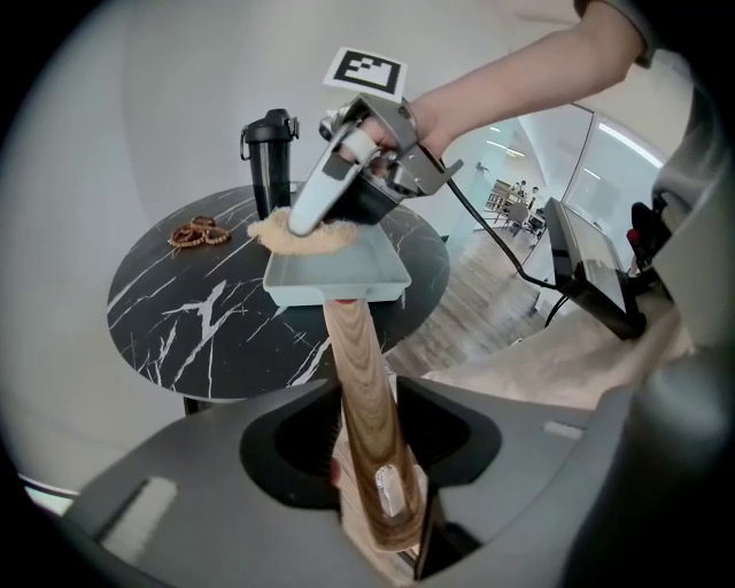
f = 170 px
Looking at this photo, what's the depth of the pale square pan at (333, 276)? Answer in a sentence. The distance between the lens and the pale square pan at (333, 276) is 23.7 centimeters.
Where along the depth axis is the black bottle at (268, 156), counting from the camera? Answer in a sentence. Looking through the camera, the black bottle at (268, 156) is about 23.0 centimeters away.
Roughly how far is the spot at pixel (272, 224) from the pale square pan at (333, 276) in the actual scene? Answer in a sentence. The straight-line distance between the spot at pixel (272, 224) and the pale square pan at (333, 276) is 11.1 centimeters.
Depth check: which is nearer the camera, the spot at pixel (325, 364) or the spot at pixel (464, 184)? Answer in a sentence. For the spot at pixel (325, 364) versus the spot at pixel (464, 184), closer to the camera is the spot at pixel (325, 364).
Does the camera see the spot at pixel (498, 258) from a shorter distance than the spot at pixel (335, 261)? No
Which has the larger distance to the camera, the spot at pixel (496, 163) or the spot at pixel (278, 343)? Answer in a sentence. Between the spot at pixel (496, 163) and the spot at pixel (278, 343), the greater distance from the camera belongs to the spot at pixel (496, 163).
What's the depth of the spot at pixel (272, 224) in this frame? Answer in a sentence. The camera sees the spot at pixel (272, 224) at a depth of 14.2 centimeters.
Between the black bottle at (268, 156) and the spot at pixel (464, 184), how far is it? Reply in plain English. Straight-line distance, the spot at pixel (464, 184) to the black bottle at (268, 156): 171.7 centimeters.
